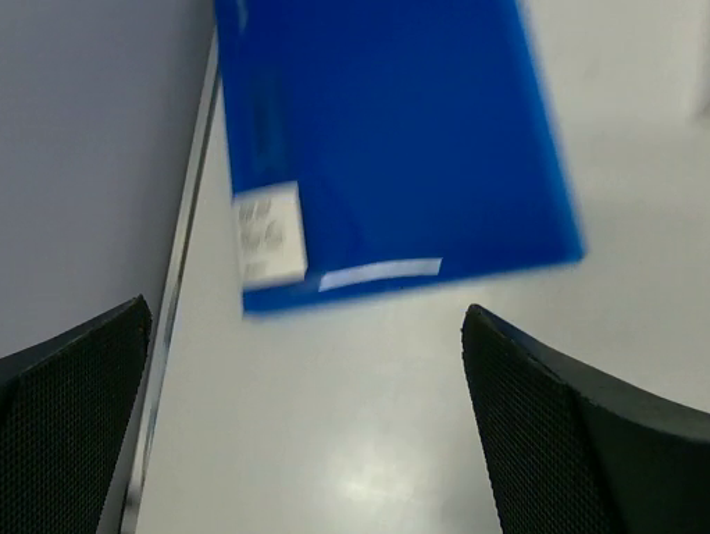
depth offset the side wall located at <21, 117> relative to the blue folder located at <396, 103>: -8.8cm
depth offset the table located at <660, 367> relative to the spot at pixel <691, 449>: 29.4cm
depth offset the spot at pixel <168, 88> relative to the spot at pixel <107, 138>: 6.4cm
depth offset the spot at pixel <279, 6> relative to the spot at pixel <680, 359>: 9.2cm
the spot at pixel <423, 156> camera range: 40.2cm
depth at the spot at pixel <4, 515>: 8.2cm
